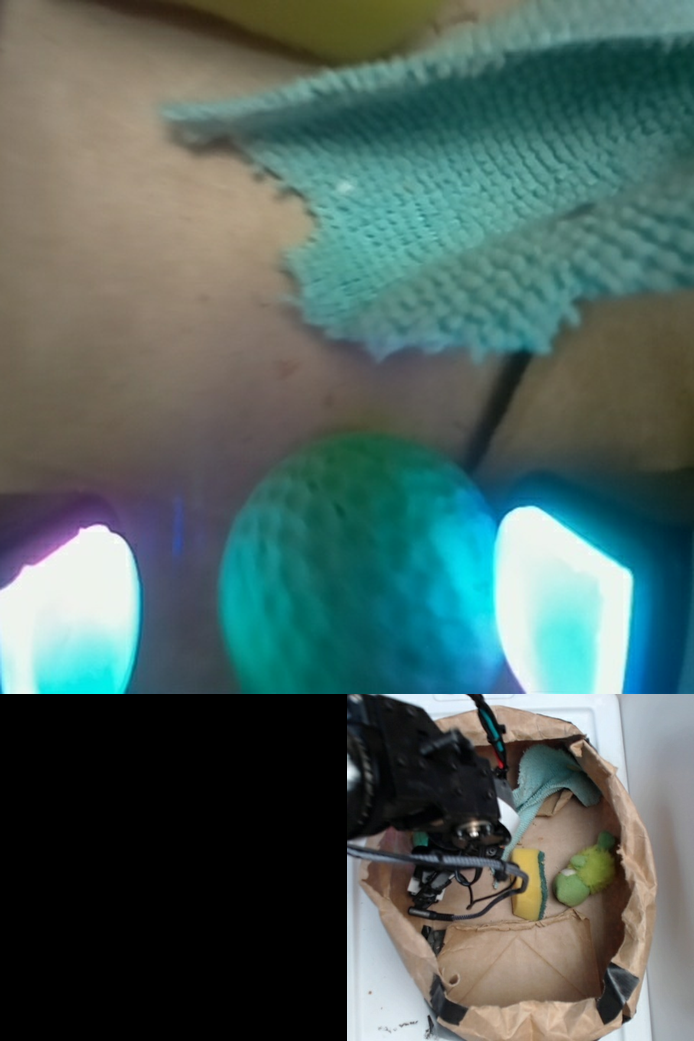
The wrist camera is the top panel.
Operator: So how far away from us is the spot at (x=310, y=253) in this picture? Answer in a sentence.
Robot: That's 8.1 cm.
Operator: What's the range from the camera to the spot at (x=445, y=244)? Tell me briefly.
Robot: Depth: 8.2 cm.
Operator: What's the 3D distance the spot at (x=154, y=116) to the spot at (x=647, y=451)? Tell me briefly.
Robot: Straight line: 10.3 cm.
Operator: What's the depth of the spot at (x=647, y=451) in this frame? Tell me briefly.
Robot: Around 8.6 cm.
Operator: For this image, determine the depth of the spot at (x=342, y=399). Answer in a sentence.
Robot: Its depth is about 8.3 cm.
